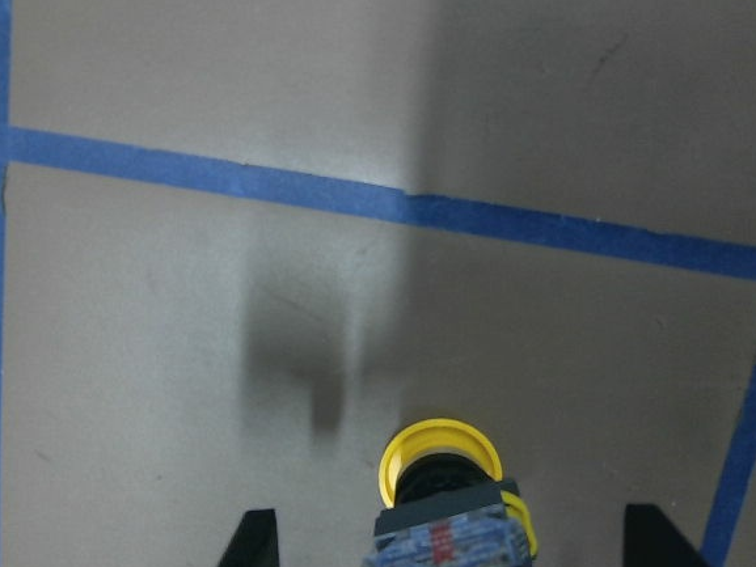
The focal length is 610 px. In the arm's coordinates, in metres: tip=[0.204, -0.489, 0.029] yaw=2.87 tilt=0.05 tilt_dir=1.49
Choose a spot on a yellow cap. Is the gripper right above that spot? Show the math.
Yellow cap: pixel (423, 439)
Spot straight below the gripper: (446, 522)
Error right in the picture ≈ -0.004 m
Error up in the picture ≈ 0.010 m
Picture right, in the arm's axes = (cos(yaw), sin(yaw)) = (cos(2.87), sin(2.87)) = (-0.963, 0.268)
Picture up, in the arm's axes = (-sin(yaw), cos(yaw)) = (-0.268, -0.963)
Move = error right * picture right + error up * picture up = -0.004 * (-0.963, 0.268) + 0.010 * (-0.268, -0.963) = (0.001, -0.011) m
Target = tip + move = (0.204, -0.489) + (0.001, -0.011) = (0.205, -0.500) m
Distance to move = sqrt(0.001^2 + (-0.011)^2) = 0.011 m
Lined up (within 0.02 m)? 0.011 < 0.02, so yes
